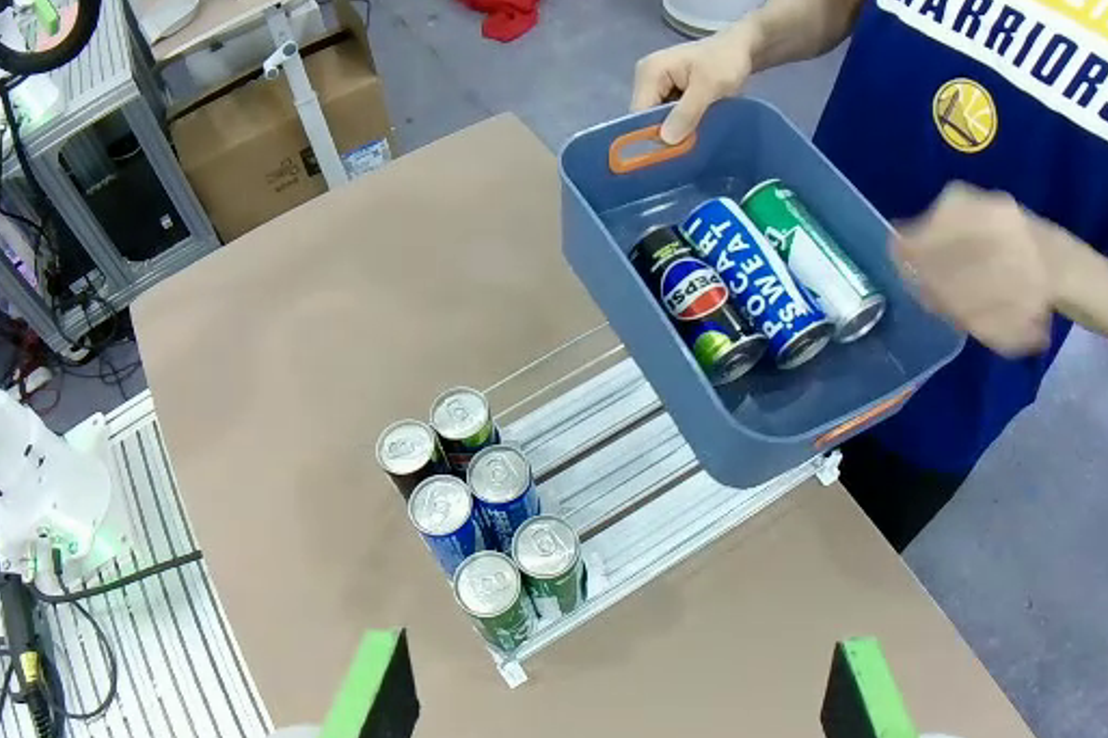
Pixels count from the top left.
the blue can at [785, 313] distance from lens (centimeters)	52
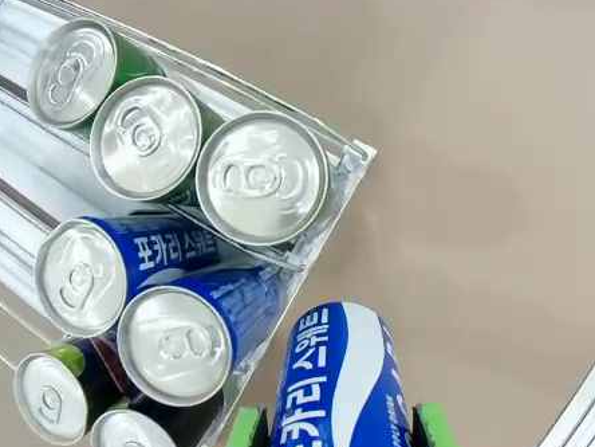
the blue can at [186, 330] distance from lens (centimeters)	19
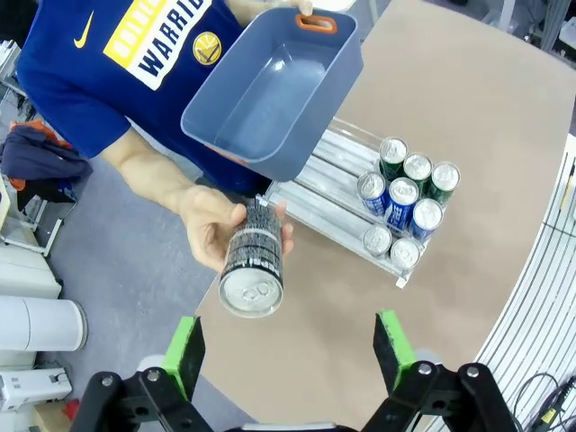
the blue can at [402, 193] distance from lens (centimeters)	53
